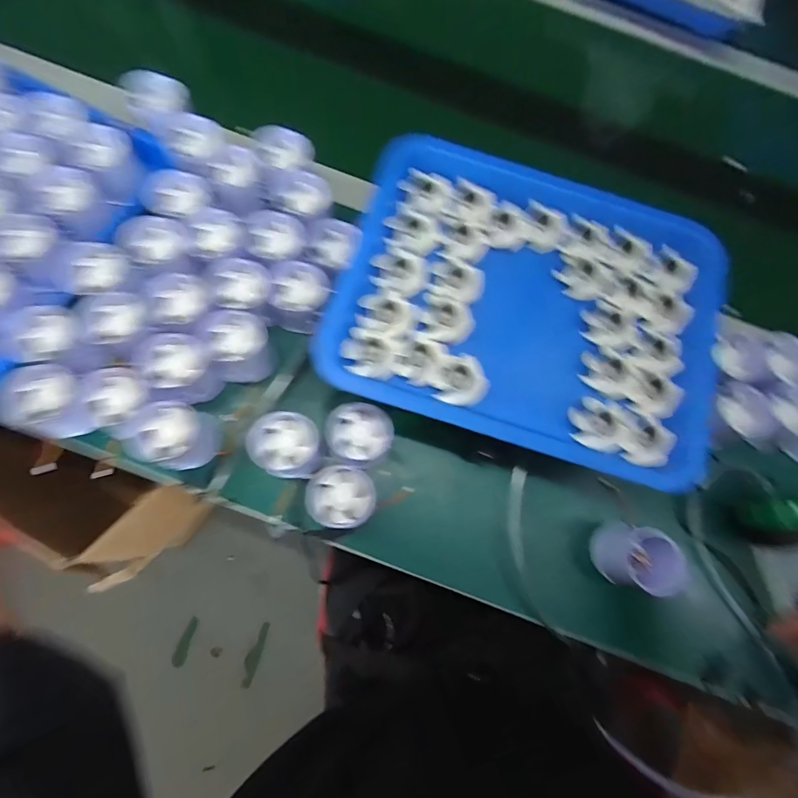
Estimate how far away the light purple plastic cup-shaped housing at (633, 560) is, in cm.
37.4
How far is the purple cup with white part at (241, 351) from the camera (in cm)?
39.5
